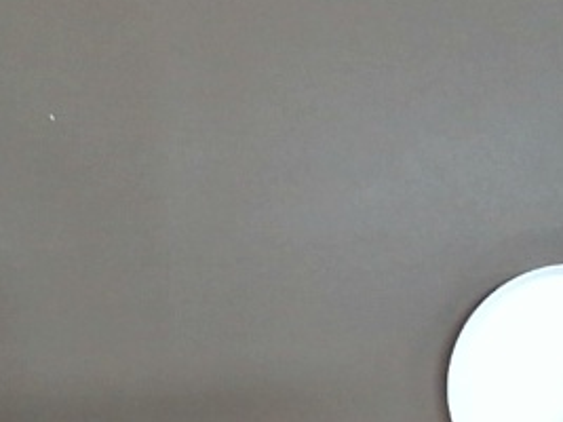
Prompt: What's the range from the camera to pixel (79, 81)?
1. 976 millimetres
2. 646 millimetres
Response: 2.

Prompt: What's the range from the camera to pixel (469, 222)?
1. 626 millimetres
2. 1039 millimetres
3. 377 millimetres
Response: 1.

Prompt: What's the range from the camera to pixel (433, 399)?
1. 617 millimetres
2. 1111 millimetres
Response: 1.

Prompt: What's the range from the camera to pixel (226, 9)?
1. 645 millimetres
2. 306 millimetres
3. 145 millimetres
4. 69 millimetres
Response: 1.

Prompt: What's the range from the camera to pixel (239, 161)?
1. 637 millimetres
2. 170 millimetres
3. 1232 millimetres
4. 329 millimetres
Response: 1.

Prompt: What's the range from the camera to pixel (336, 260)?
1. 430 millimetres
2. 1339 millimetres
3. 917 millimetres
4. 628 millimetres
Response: 4.

